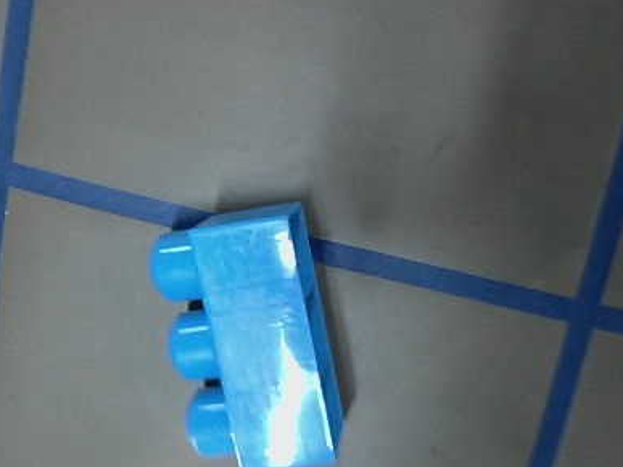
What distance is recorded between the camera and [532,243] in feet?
0.924

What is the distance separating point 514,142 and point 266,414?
5.33 inches

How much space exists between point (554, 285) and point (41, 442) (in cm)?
22.3

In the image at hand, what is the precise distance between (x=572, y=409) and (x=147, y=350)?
17.3 cm

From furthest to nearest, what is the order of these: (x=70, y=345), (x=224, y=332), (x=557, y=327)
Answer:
(x=70, y=345)
(x=557, y=327)
(x=224, y=332)

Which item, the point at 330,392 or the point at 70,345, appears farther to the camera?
the point at 70,345

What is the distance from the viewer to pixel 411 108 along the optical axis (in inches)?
10.94

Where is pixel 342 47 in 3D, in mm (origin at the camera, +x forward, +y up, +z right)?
(277, 69, 11)

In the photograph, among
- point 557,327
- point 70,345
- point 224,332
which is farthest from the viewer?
point 70,345

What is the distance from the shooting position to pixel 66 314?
31.2 cm

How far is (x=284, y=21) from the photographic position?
0.278 metres

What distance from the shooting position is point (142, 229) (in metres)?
0.301

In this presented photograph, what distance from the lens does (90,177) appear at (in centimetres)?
29.9

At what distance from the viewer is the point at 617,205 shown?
0.901ft

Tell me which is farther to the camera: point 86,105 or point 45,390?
point 45,390

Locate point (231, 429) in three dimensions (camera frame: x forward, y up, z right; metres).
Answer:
(0.274, -0.071, -0.029)

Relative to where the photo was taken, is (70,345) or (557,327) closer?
(557,327)

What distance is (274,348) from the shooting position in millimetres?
265

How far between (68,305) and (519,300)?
0.181m

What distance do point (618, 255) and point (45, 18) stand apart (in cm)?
23.5

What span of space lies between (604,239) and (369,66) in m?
0.110

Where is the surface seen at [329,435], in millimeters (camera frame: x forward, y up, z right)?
(270, -73, 6)

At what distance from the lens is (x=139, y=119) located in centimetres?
29.2
